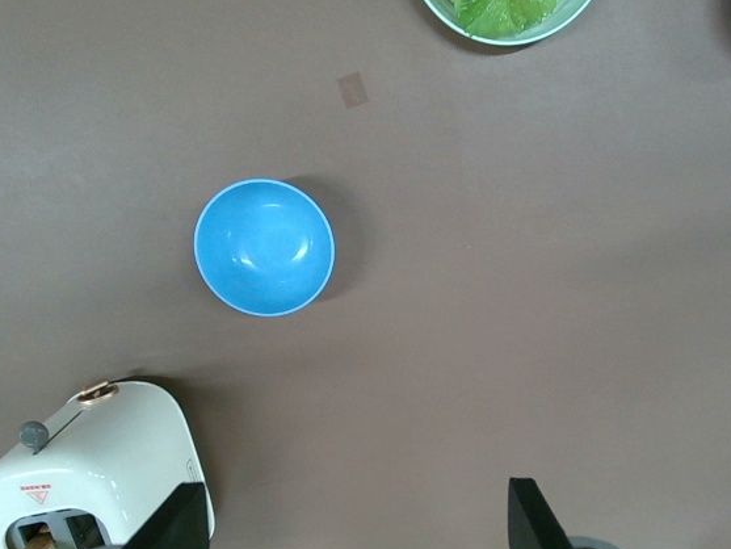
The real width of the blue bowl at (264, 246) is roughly 13.3 centimeters.
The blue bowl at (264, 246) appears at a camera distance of 53.1 centimeters.
